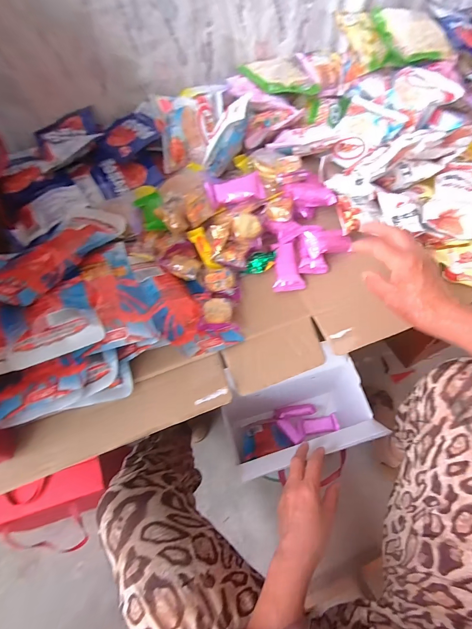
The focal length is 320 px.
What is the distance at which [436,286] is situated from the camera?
33.1cm

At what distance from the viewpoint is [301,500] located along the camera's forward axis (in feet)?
1.27

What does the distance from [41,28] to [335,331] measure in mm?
653

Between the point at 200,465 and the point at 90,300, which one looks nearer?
the point at 90,300

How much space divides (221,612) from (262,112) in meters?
0.76

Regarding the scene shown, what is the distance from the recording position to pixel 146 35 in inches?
25.10

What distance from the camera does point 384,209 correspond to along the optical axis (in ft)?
1.63

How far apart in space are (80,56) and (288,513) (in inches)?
31.44

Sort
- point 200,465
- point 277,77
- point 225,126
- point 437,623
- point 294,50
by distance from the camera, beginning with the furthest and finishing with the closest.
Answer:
point 200,465, point 294,50, point 277,77, point 225,126, point 437,623

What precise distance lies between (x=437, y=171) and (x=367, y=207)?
0.13 metres

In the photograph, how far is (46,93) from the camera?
2.122ft

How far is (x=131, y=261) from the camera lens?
49.9 centimetres

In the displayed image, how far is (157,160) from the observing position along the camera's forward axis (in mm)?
615

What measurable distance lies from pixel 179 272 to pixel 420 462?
43.5 centimetres

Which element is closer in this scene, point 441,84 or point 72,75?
point 441,84

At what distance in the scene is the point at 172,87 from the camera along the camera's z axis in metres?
0.69

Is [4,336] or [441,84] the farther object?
[441,84]

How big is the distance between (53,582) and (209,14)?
3.884 ft

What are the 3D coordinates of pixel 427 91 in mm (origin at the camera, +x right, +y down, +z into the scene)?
(330, -370, 566)

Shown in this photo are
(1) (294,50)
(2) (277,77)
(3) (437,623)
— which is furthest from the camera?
(1) (294,50)

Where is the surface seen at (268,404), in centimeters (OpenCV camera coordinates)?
(8.4, 22.5, 74.4)

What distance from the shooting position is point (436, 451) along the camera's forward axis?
0.37 metres

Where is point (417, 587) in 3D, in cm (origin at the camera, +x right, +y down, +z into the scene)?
(22.6, 34.1, 33.4)
